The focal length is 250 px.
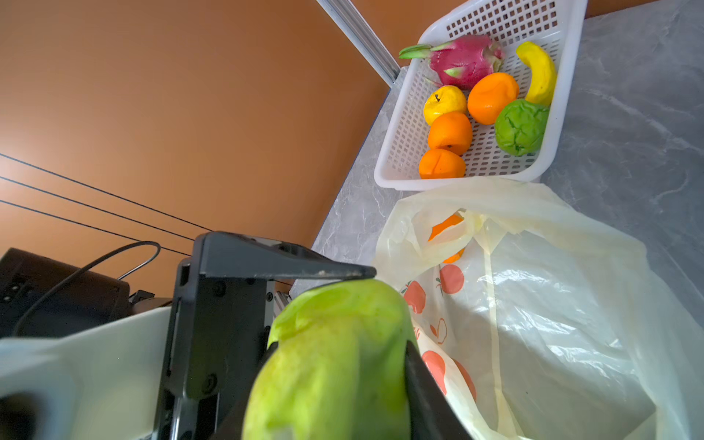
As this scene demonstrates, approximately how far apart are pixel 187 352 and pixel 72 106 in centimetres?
59.6

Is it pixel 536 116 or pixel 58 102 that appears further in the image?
pixel 58 102

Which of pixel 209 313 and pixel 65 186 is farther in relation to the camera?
pixel 65 186

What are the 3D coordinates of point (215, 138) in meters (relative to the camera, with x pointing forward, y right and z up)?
(0.582, -0.303, 0.168)

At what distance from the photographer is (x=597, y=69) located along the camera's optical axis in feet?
1.170

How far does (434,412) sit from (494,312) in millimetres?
333

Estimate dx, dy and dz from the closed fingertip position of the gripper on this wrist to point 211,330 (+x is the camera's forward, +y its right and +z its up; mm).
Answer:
(33, -70, -6)

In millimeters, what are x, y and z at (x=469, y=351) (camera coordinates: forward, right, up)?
(337, 172, -174)

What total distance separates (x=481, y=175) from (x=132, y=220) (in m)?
0.714

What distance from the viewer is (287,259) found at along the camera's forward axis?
112 millimetres

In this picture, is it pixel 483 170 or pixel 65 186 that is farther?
pixel 65 186

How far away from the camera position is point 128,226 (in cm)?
53.9

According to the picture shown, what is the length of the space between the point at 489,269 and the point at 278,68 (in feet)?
2.010

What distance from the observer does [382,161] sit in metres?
0.467

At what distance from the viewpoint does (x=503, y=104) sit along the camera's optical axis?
1.283ft

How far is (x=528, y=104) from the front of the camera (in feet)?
1.115

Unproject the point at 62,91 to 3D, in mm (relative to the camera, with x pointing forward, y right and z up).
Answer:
(441, -507, 207)

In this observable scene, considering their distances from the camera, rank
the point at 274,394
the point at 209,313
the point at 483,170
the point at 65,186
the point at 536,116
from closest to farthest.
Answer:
the point at 274,394, the point at 209,313, the point at 536,116, the point at 483,170, the point at 65,186

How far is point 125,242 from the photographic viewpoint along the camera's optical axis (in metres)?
0.543

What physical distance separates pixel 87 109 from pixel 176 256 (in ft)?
1.049

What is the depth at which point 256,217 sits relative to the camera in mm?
675

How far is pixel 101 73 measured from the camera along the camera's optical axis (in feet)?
1.508

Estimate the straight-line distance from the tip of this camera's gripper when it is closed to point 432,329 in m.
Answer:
0.312

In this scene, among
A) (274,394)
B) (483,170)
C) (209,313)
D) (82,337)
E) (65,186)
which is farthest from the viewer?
(65,186)

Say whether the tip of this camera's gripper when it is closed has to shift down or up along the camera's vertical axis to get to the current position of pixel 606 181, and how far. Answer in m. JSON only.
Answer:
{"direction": "up", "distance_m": 0.089}

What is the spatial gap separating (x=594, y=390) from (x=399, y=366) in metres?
0.315

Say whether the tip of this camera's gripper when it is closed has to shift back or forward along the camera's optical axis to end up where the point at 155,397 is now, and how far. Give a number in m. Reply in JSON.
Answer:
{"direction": "forward", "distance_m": 0.027}
